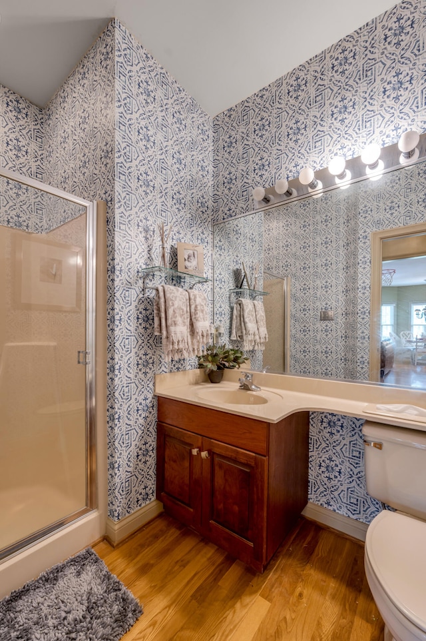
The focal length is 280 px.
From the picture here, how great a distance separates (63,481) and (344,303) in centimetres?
181

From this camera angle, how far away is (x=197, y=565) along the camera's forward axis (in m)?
1.34

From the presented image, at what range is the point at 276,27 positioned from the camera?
1.52 metres

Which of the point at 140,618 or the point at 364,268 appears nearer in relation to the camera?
the point at 140,618

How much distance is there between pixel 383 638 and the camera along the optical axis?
1022mm

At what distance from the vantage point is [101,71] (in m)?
1.58

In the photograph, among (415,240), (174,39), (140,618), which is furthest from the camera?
(174,39)

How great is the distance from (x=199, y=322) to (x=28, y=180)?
3.66ft

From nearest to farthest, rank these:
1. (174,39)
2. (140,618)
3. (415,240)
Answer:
(140,618), (415,240), (174,39)

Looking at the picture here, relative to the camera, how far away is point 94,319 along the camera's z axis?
1526 mm

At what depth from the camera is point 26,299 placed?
4.44 feet

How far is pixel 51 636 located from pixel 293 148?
259 cm

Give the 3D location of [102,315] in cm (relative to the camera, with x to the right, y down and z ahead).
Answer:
(-61, -3, 153)

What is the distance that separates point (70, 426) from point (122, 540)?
68 centimetres

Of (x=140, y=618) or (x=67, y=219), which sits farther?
(x=67, y=219)

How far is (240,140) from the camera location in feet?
6.58

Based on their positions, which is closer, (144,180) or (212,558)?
(212,558)

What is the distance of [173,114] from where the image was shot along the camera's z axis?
6.00 feet

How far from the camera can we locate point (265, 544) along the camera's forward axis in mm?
1226

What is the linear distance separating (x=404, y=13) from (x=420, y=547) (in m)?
2.32

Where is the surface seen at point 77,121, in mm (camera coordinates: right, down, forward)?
(-872, -1279, 1785)

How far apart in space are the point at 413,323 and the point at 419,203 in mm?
572

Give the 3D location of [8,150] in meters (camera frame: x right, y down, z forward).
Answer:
(-1.49, -1.24, 2.02)
